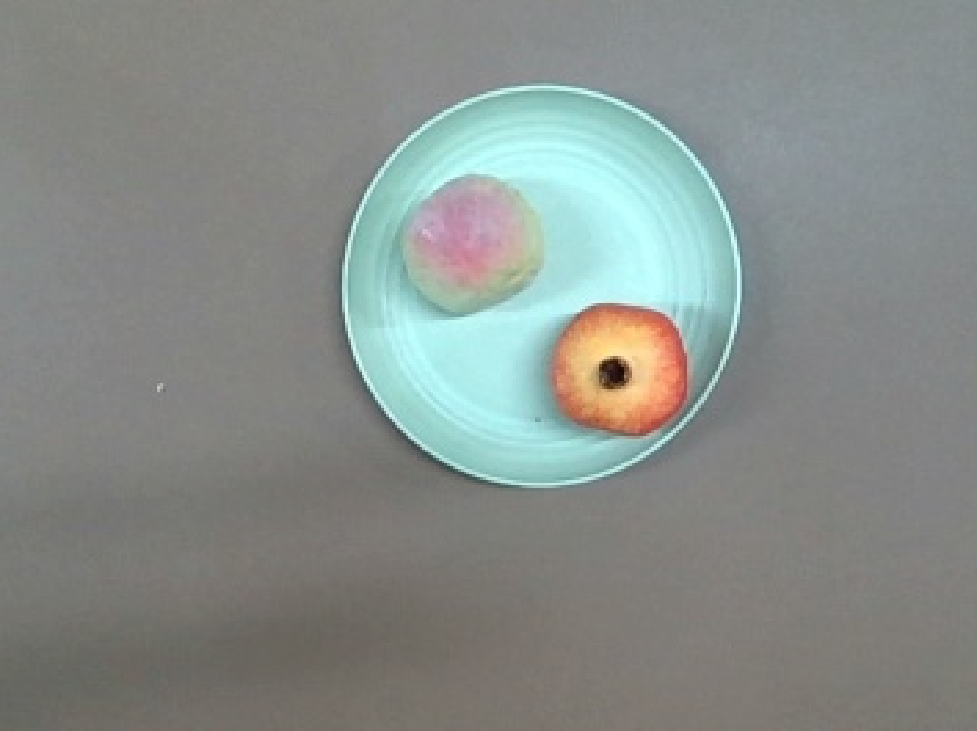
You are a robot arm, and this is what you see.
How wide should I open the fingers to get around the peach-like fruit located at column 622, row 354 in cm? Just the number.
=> 7.0
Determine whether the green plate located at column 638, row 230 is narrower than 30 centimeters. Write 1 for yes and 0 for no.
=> 1
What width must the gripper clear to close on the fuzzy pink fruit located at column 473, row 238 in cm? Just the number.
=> 7.3
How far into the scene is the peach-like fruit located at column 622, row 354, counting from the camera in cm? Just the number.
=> 55.7
